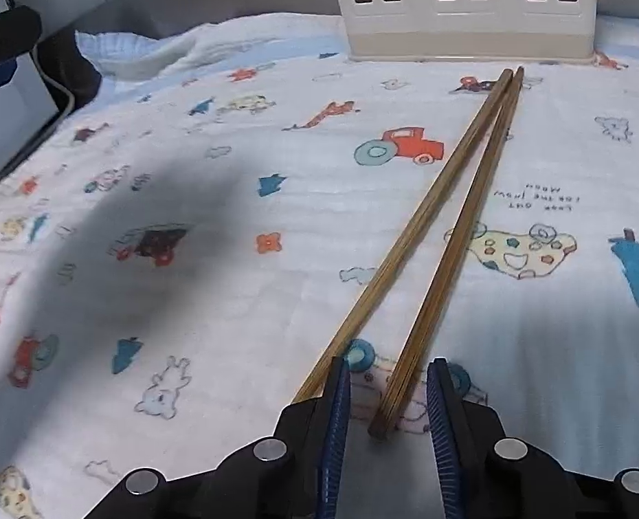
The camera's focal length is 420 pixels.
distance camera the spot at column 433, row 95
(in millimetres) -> 236 mm
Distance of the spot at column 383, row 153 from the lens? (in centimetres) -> 21 cm
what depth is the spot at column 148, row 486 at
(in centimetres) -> 7 cm
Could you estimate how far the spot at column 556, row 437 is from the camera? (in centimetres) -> 10 cm
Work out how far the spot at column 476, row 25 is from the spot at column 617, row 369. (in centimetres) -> 24 cm
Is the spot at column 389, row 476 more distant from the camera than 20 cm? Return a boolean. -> false
